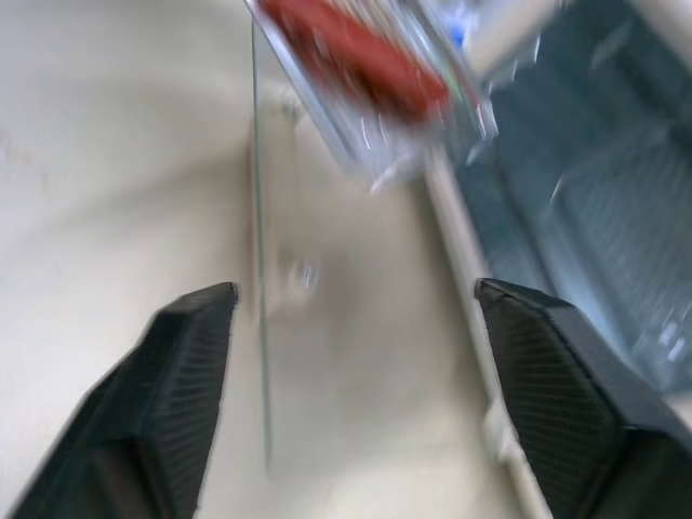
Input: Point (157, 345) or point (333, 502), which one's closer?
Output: For point (333, 502) versus point (157, 345), closer to the camera is point (157, 345).
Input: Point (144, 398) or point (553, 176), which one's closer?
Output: For point (553, 176) versus point (144, 398), closer to the camera is point (144, 398).
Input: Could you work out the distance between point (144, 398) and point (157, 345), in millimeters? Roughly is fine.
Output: As the crow flies, point (144, 398) to point (157, 345) is 10 millimeters.
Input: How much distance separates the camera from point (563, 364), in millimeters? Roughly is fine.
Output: Point (563, 364) sits 66 millimeters from the camera.
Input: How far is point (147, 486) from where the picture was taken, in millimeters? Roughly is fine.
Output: The range from the camera to point (147, 486) is 61 millimeters.
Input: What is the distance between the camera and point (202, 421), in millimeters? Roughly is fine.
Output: The depth at point (202, 421) is 75 millimeters.
